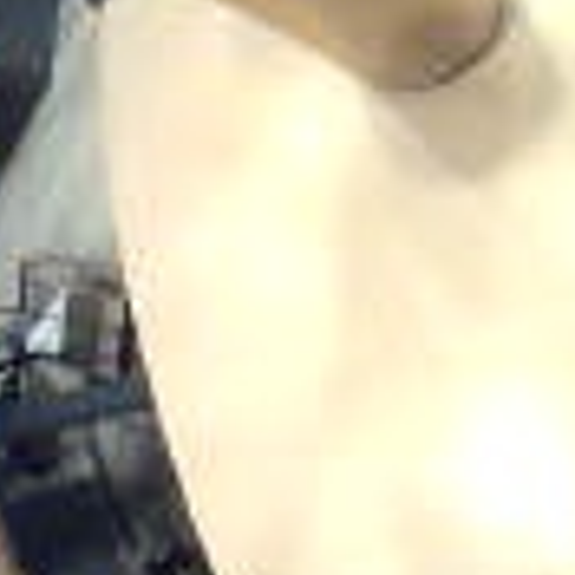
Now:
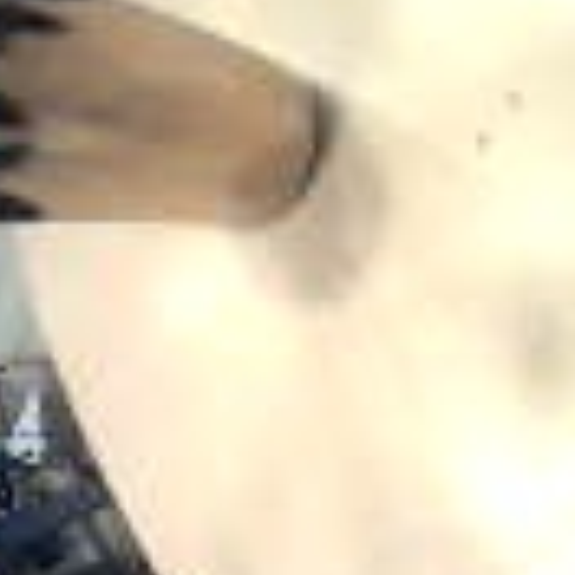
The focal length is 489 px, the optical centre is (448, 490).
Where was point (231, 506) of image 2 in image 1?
[283, 397]
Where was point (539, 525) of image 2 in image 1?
out of view
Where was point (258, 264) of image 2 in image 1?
[384, 133]
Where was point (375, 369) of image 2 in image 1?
[498, 260]
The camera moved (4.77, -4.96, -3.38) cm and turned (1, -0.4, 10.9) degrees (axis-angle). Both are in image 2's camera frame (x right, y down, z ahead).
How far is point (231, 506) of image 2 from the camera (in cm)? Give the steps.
Same point in image 1: (283, 397)
Lens distortion: too large to triangulate
Depth ≈ 36.8 cm
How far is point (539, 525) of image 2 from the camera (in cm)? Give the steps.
Same point in image 1: out of view, so can't triangulate
Depth ≈ 28.0 cm
